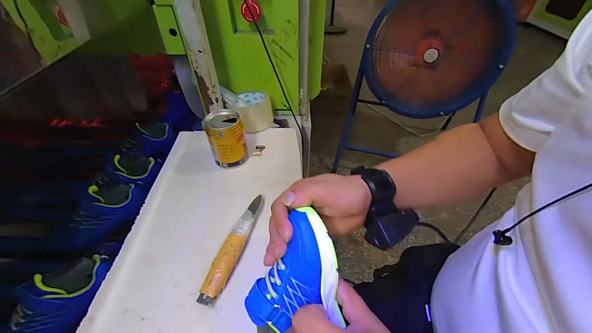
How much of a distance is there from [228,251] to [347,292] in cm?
16.4

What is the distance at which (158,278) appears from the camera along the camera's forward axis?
1.087 ft

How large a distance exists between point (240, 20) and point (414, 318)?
59.8 cm

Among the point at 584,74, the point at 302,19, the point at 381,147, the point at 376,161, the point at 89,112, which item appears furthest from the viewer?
the point at 381,147

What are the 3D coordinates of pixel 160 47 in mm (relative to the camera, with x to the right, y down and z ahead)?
(-272, -240, 511)

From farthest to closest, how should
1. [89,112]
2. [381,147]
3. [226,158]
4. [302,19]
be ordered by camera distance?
[381,147]
[89,112]
[302,19]
[226,158]

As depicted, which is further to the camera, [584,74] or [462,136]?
[462,136]

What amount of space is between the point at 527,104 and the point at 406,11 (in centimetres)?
97.5

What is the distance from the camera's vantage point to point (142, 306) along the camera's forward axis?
0.307m

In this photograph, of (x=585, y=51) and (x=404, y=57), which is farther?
(x=404, y=57)

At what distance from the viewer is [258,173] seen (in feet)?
1.510

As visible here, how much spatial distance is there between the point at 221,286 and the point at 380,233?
20.3 cm

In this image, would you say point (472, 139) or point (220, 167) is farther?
point (220, 167)

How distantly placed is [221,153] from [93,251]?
10.60 inches

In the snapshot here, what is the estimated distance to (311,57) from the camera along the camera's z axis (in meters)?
0.660

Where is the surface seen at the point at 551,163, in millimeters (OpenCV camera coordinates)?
(234, -3, 233)

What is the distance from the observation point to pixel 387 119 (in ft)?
5.843

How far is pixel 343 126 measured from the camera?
5.672 ft

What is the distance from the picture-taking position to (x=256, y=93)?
574mm

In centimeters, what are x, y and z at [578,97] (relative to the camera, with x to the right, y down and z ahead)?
(24.5, -6.0, 22.0)

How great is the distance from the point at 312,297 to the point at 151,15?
0.544m

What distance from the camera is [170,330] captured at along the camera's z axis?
291 mm

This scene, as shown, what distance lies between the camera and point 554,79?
0.785ft
